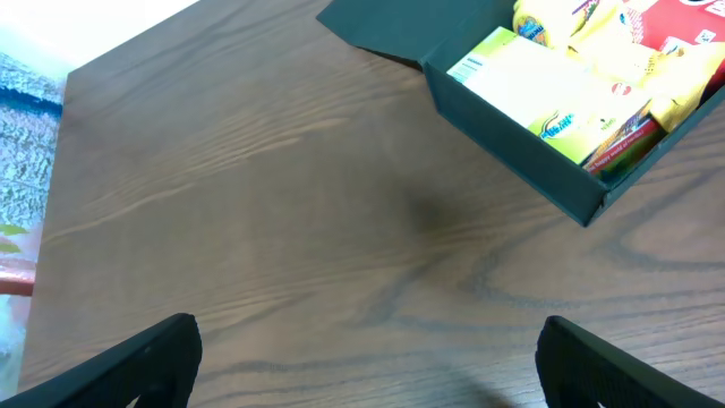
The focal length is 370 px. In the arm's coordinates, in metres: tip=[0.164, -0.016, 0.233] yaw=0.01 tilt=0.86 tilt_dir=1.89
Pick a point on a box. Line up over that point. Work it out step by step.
Box: pixel (419, 32)
Going straight down, the gripper lands at: (458, 339)
Error right in the picture ≈ -0.019 m
Error up in the picture ≈ 0.338 m
Picture right, in the arm's axes = (cos(yaw), sin(yaw)) = (cos(0.01), sin(0.01)) = (1.000, 0.010)
Picture up, in the arm's axes = (-sin(yaw), cos(yaw)) = (-0.010, 1.000)
Move = error right · picture right + error up · picture up = -0.019 · (1.000, 0.010) + 0.338 · (-0.010, 1.000) = (-0.022, 0.338) m
New position = tip + move = (0.164, -0.016) + (-0.022, 0.338) = (0.142, 0.322) m
Length of the move = √((-0.022)² + 0.338²) = 0.339 m
Lined up before moving (within 0.02 m)? 0.339 ≥ 0.02, so no
